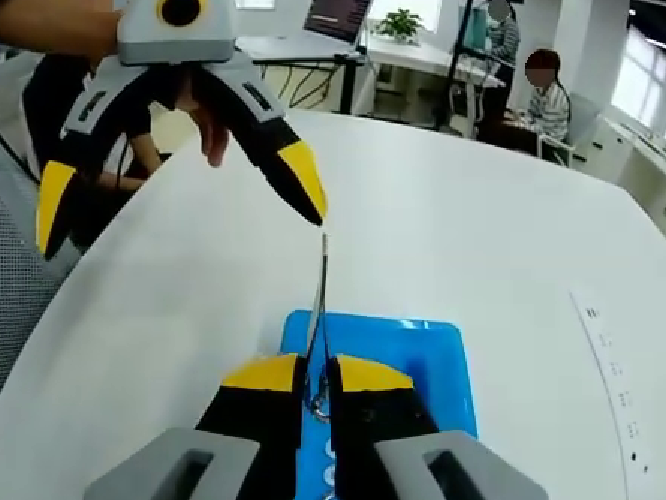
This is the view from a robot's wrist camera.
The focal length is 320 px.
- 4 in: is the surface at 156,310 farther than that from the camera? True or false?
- True
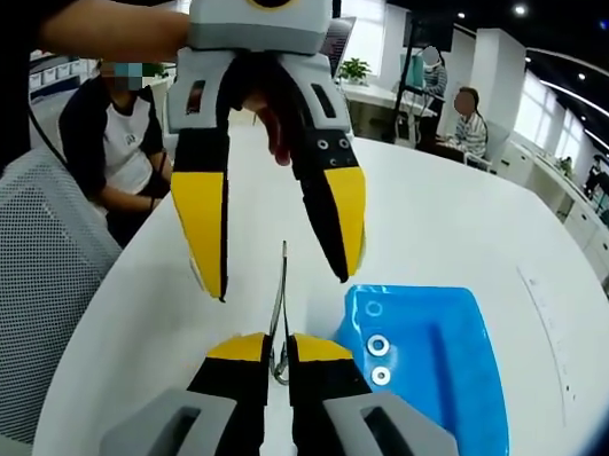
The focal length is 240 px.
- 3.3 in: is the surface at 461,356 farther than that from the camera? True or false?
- True
